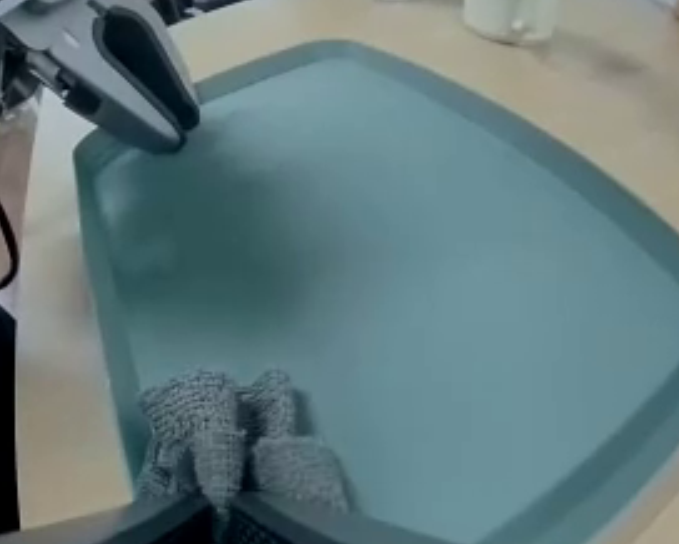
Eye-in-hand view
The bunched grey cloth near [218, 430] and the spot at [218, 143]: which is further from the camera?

The spot at [218, 143]

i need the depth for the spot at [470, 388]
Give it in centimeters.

13.2 cm

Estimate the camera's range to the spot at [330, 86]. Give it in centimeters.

27.8 cm

